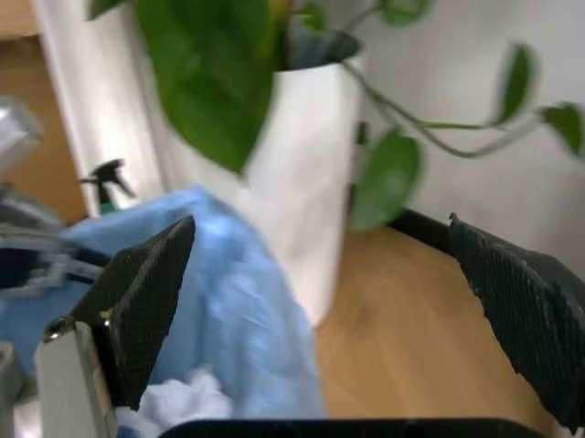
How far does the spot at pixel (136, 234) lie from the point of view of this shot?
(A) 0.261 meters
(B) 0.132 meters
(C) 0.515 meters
A
